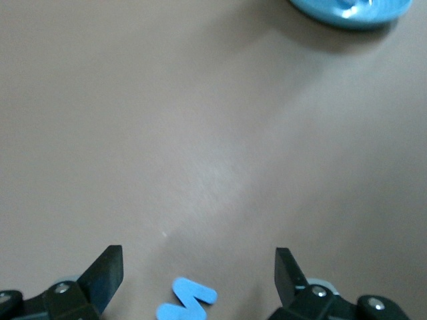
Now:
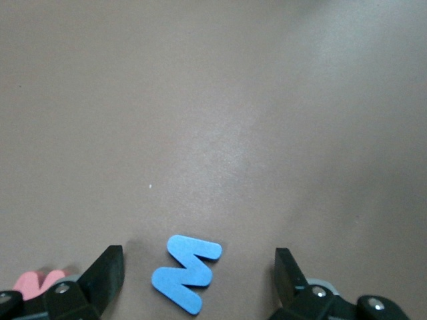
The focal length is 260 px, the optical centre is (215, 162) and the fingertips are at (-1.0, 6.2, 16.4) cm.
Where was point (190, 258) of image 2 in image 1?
[190, 299]
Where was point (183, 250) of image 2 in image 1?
[185, 291]
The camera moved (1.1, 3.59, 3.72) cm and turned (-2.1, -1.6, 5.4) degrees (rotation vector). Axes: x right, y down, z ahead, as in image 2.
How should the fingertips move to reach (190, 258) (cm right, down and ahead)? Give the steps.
Same point in image 1: (190, 299)
Lens distortion: small
Corrected for the turn = (190, 299) rotated by (2.1, 1.6, -5.4) degrees = (210, 288)
Disparity in y = 288 − 258 = 30 px
Pixels from centre = 288 − 162 = 126 px
Depth = (focal length × move down − pixels from centre × move ahead) / disparity = (260 × 3.59 − 126 × 3.72) / 30 = (933.4 − 468.72) / 30 = 464.68 / 30 = 15.5 cm
Right of the camera = (x − centre x) × depth / focal length = (190 − 215) × 15.5 / 260 = -1.5 cm
Down from the camera = (y − centre y) × depth / focal length = (258 − 162) × 15.5 / 260 = 5.7 cm
Offset = (right, down, depth) − fingertips = (-1.5, 5.7, 15.5) − (-1.0, 6.2, 16.4) = (-0.5, -0.5, -0.9) cm
Between the fingers? yes
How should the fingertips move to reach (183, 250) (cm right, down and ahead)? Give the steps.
Same point in image 1: (185, 291)
Lens distortion: small
Corrected for the turn = (185, 291) rotated by (2.1, 1.6, -5.4) degrees = (204, 281)
Disparity in y = 281 − 250 = 31 px
Pixels from centre = 281 − 162 = 119 px
Depth = (focal length × move down − pixels from centre × move ahead) / disparity = (260 × 3.59 − 119 × 3.72) / 31 = (933.4 − 442.68) / 31 = 490.72 / 31 = 15.8 cm
Right of the camera = (x − centre x) × depth / focal length = (183 − 215) × 15.8 / 260 = -1.9 cm
Down from the camera = (y − centre y) × depth / focal length = (250 − 162) × 15.8 / 260 = 5.3 cm
Offset = (right, down, depth) − fingertips = (-1.9, 5.3, 15.8) − (-1.0, 6.2, 16.4) = (-0.9, -0.9, -0.6) cm
Between the fingers? yes
